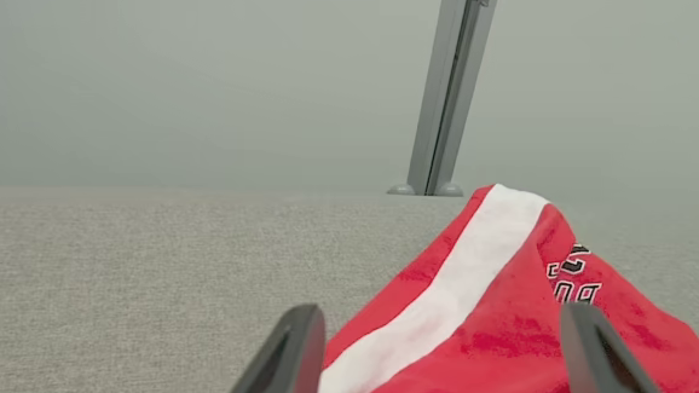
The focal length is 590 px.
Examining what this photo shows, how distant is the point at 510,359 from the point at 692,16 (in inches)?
28.20

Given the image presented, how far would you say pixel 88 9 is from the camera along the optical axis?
2.102ft

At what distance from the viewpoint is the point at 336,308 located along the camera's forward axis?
1.014 ft

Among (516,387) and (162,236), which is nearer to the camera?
(516,387)

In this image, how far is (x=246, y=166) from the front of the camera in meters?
0.747

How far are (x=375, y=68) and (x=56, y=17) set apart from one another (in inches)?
12.57

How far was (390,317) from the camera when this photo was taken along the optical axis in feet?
0.924

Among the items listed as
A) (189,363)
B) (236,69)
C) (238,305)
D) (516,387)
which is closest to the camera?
(516,387)

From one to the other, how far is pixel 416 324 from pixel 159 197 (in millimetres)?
220

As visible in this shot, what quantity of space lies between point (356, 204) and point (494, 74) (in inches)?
15.90

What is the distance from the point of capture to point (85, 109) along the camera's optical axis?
681mm

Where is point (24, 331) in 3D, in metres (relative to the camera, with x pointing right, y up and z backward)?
(-0.139, -0.059, -0.275)

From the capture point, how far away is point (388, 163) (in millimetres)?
786

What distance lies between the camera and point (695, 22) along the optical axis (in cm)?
77.2

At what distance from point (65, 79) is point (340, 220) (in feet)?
1.287

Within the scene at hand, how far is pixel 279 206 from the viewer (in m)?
0.428

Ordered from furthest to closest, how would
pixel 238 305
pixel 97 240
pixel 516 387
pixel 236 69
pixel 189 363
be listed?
pixel 236 69, pixel 97 240, pixel 238 305, pixel 189 363, pixel 516 387

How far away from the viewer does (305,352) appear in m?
0.090

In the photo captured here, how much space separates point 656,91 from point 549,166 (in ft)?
0.601

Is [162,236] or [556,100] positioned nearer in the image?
[162,236]

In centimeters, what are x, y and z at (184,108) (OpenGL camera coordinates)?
(-17.6, 9.3, -70.2)

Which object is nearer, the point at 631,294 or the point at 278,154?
the point at 631,294

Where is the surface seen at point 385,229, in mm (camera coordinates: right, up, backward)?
(24, -22, -406)
